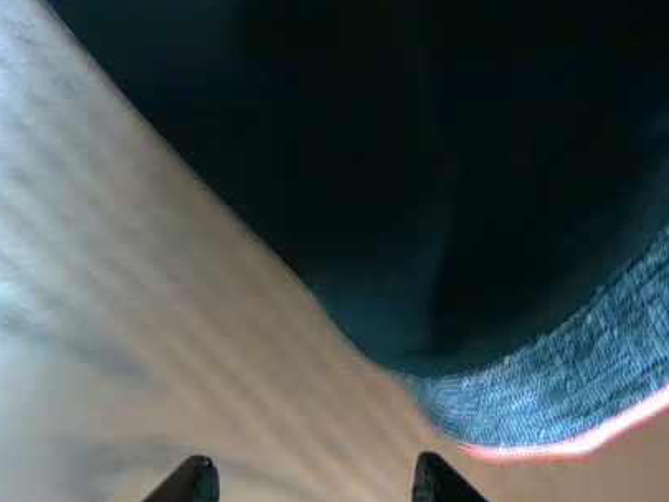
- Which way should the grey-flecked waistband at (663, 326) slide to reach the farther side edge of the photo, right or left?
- left
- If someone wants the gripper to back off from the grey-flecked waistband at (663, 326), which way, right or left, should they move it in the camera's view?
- left
